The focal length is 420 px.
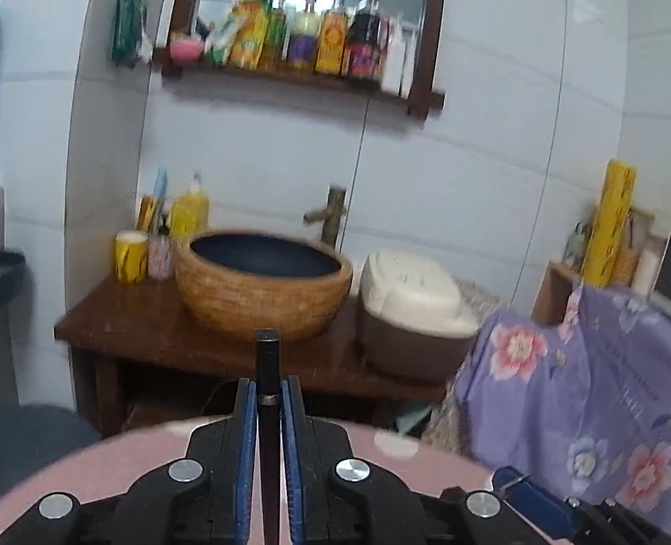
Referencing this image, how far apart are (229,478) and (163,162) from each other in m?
1.126

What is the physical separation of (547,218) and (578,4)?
743mm

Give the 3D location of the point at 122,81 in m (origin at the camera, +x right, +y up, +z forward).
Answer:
(-0.480, 0.454, 0.814)

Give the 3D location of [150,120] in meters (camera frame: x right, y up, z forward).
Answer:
(-0.490, 0.421, 1.014)

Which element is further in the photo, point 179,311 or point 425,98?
point 425,98

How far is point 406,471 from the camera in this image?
1.789ft

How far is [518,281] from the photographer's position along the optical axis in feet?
4.187

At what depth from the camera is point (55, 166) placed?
0.652m

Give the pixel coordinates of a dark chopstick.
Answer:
[272,543]

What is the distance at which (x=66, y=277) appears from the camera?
0.728m

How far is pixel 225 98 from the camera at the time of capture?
40.30 inches

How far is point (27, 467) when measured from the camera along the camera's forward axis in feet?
1.944

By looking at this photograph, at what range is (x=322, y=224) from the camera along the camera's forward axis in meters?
1.129

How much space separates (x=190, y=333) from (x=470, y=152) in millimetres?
892

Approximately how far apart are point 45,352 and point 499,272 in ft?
4.197

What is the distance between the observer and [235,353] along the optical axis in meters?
0.756

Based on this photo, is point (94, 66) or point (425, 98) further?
point (425, 98)

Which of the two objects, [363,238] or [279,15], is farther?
[363,238]
